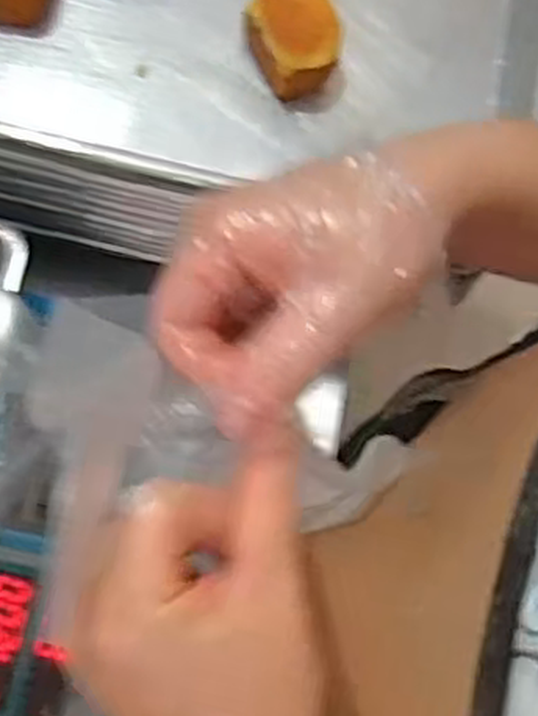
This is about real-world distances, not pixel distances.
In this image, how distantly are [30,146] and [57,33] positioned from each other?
4.30 inches

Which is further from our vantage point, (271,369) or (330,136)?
(330,136)

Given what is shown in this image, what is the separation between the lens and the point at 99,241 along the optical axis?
1.925 ft

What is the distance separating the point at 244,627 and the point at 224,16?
0.404 metres

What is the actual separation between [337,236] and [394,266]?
0.070 ft

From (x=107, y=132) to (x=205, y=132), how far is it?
5.8cm

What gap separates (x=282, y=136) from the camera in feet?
1.804

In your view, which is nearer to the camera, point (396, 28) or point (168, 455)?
point (168, 455)

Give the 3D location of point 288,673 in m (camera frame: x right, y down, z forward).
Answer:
(0.005, 0.097, 0.303)

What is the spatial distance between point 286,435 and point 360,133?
30.4cm

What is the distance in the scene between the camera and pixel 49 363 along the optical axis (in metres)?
0.436

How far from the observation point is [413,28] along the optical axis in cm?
59.2

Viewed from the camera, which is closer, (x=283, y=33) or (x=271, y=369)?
(x=271, y=369)

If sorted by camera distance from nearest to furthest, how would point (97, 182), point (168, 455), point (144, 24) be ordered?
point (168, 455) < point (97, 182) < point (144, 24)

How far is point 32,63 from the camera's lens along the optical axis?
54.4cm

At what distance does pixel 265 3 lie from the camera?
1.717 ft

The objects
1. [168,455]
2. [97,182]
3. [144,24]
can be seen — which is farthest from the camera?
[144,24]

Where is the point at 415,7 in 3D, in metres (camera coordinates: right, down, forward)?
(0.095, -0.227, 0.595)

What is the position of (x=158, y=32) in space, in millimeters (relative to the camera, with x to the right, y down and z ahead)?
(-69, -205, 566)

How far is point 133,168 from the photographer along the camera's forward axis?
489 mm

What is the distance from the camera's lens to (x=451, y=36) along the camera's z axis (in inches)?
23.31

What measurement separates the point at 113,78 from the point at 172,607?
0.361m

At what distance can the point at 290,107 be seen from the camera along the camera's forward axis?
55.8cm
